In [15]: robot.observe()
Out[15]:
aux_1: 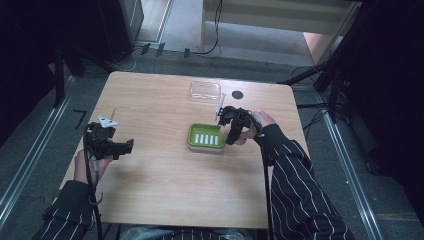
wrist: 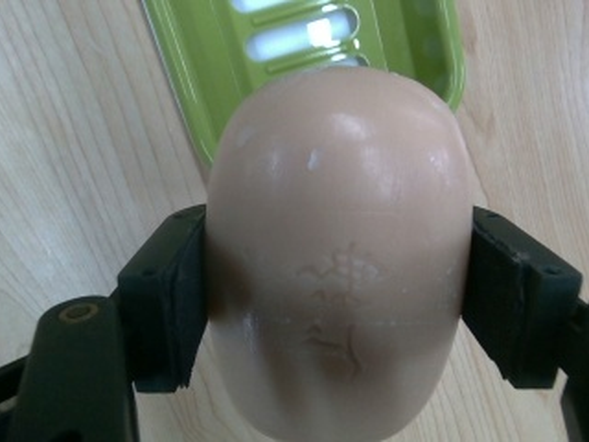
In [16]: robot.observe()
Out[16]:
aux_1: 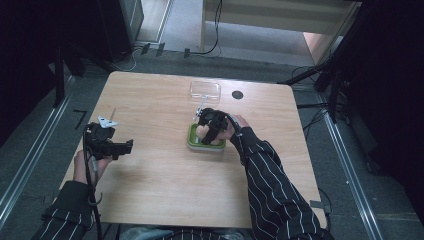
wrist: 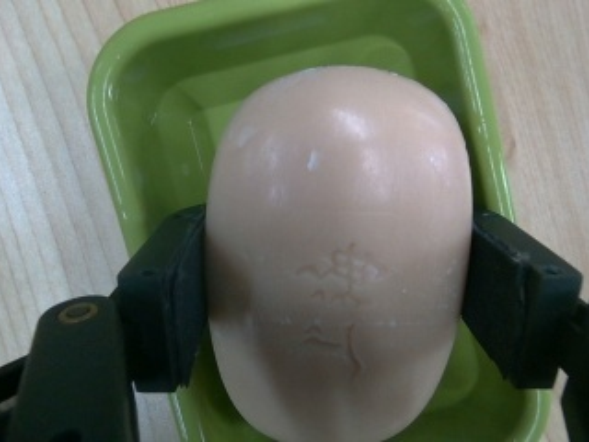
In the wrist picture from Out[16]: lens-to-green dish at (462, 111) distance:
0.093 m
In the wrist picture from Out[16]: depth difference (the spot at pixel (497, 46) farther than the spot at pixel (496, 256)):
0.050 m
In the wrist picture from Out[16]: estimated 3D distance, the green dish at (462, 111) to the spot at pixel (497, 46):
0.051 m
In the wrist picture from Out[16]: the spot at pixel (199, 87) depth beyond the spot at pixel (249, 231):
0.034 m
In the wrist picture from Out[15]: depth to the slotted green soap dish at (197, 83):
0.128 m
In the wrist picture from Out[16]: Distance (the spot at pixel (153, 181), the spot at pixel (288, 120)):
0.042 m
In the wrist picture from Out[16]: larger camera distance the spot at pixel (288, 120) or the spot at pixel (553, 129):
The spot at pixel (553, 129)
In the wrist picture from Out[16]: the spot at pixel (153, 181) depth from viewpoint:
0.099 m
